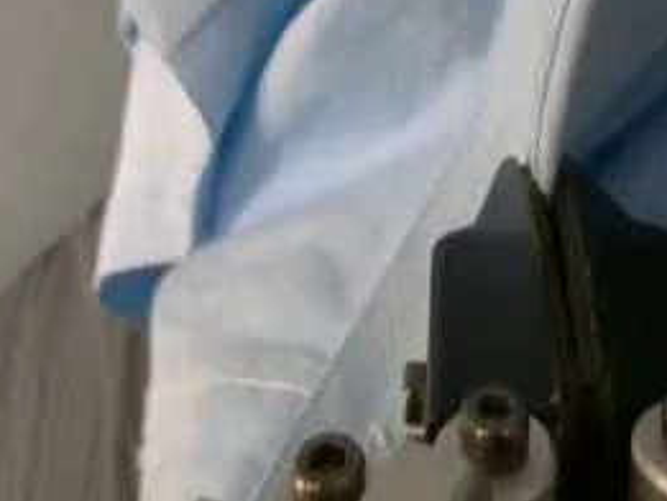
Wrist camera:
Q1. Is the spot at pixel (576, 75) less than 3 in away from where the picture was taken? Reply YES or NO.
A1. NO

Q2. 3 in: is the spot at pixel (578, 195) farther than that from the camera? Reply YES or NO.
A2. YES

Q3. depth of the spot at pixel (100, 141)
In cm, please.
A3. 73.8 cm

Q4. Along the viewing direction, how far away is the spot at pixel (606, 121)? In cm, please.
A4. 15.1 cm

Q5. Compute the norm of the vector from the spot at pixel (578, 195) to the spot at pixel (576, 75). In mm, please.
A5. 18 mm

